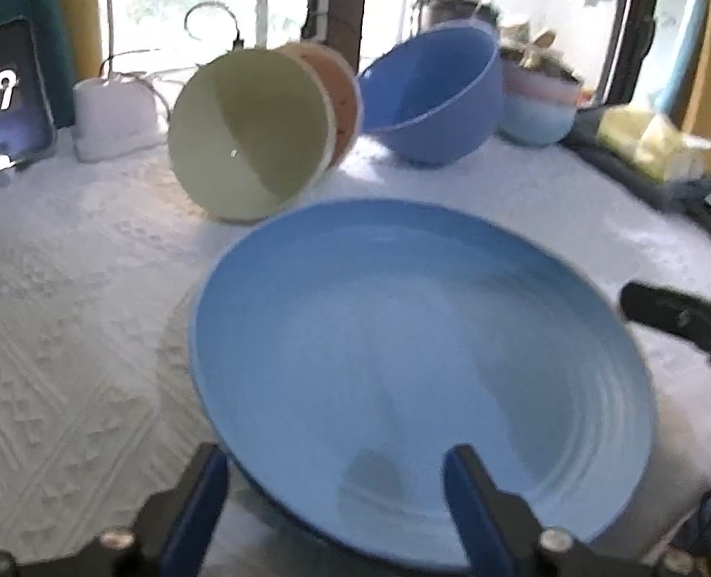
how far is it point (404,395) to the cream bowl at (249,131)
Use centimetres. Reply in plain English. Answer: Measured point to point, point (404,395) and the cream bowl at (249,131) are 24.2 cm apart.
